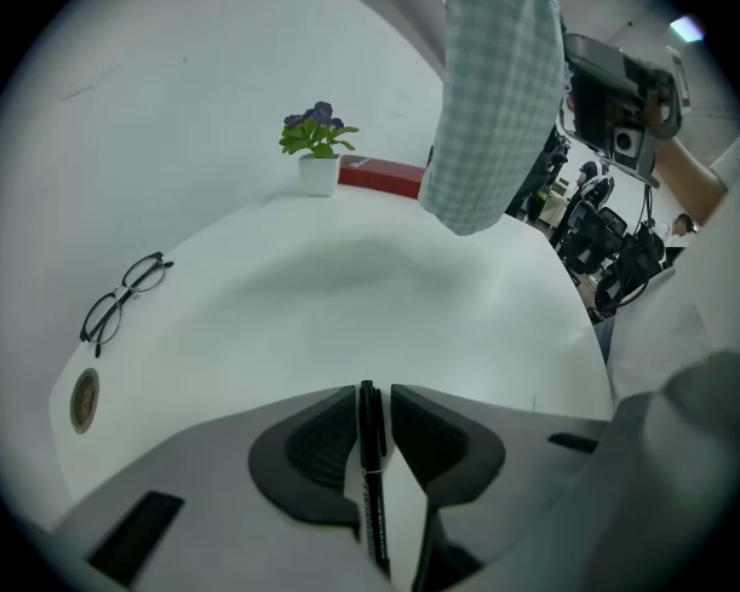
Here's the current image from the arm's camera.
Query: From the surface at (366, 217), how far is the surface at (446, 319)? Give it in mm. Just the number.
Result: 191
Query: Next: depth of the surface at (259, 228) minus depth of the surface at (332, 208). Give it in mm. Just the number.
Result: -51
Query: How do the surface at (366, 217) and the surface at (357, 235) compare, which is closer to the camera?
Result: surface at (357, 235)
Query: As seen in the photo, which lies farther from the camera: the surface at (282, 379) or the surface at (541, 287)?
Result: surface at (541, 287)
